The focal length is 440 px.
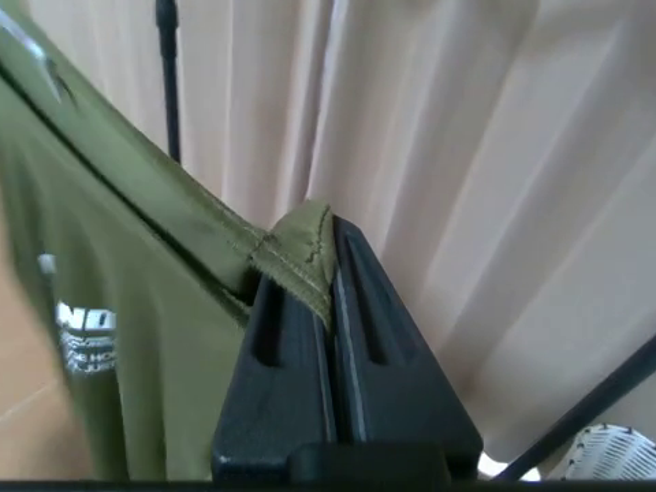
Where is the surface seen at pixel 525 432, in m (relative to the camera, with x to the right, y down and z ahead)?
(0.384, 0.366, 0.910)

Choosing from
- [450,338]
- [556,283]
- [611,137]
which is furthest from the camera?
[450,338]

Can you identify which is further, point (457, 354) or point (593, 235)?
point (457, 354)

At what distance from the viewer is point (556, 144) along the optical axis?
59.8cm

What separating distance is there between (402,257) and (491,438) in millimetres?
464

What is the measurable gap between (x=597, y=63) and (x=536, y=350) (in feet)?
1.563

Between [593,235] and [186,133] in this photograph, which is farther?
[186,133]

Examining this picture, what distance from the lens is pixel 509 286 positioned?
0.763 metres

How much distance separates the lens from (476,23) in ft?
1.871

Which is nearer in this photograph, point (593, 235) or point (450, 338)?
point (593, 235)

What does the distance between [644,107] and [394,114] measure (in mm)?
309

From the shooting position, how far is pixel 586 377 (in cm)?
75.9

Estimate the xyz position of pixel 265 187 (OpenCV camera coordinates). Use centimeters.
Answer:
(-13.9, -12.8, 97.9)

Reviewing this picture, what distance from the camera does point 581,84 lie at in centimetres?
54.5

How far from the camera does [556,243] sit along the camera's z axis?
2.217 ft

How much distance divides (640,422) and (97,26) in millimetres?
1308

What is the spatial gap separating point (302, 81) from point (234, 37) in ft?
0.520

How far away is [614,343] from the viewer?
702 mm

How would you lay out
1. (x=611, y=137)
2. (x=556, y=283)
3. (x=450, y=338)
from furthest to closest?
1. (x=450, y=338)
2. (x=556, y=283)
3. (x=611, y=137)

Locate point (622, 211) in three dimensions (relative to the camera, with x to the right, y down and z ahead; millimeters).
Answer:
(371, -44, 600)

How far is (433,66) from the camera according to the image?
62.7cm

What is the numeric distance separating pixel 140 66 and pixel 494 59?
0.763 m

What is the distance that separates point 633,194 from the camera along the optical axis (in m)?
0.583
